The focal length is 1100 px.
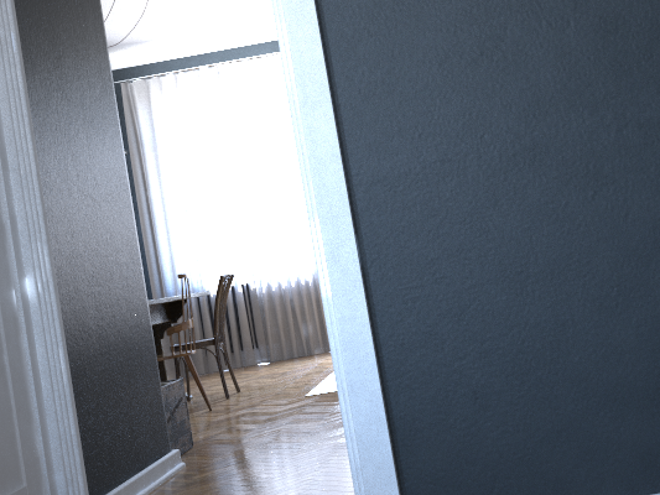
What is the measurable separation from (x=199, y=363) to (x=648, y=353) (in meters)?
8.07

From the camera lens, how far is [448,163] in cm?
247

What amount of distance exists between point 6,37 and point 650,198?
218cm

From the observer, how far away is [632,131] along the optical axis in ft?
7.93

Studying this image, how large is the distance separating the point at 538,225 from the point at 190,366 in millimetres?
4652

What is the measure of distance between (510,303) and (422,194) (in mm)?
315

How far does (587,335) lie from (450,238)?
377 millimetres

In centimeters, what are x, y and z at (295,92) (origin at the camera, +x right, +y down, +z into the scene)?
(-8, -35, 250)

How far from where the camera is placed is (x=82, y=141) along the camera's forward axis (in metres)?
4.26

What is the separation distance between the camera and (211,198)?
10.2 m

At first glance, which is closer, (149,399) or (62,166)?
(62,166)

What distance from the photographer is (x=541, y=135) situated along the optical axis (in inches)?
96.2

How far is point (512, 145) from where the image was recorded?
2.45 metres

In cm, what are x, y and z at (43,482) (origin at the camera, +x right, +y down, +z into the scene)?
(-86, 71, 348)

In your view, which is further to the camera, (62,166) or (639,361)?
(62,166)

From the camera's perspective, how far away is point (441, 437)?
247cm

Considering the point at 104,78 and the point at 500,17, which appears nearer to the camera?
the point at 500,17

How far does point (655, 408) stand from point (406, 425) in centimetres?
56

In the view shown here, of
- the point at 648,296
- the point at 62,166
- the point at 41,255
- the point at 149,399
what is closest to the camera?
the point at 648,296

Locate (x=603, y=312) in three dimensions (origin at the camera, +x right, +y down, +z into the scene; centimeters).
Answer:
(61, 15, 242)

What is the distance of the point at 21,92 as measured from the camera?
360 centimetres

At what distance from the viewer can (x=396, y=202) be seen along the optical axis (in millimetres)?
2487

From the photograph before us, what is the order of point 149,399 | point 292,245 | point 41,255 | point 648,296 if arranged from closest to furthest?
point 648,296 < point 41,255 < point 149,399 < point 292,245
